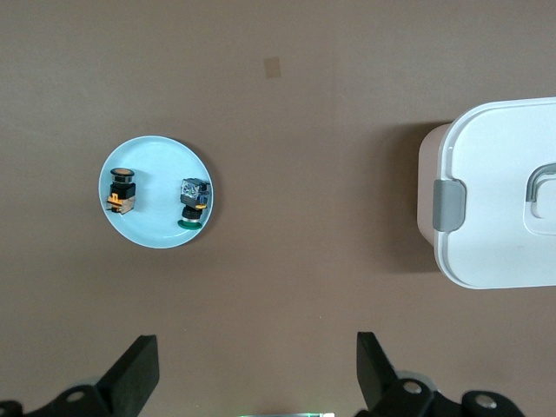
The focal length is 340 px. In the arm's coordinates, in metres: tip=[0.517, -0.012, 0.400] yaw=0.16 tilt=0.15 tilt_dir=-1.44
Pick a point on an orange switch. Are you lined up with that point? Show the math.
Orange switch: pixel (122, 189)
Going straight down, the gripper lands at: (275, 191)
Offset right in the image ≈ -0.238 m
Offset up in the image ≈ 0.014 m
Image right, in the arm's axes = (cos(yaw), sin(yaw)) = (cos(0.16), sin(0.16)) = (0.987, 0.159)
Image up, in the arm's axes = (-sin(yaw), cos(yaw)) = (-0.159, 0.987)
Move = offset right × image right + offset up × image up = -0.238 × (0.987, 0.159) + 0.014 × (-0.159, 0.987) = (-0.237, -0.024) m
Target = tip + move = (0.517, -0.012) + (-0.237, -0.024) = (0.280, -0.036) m
Distance to move = √((-0.237)² + (-0.024)²) = 0.238 m
Lined up (within 0.02 m)? 0.238 ≥ 0.02, so no
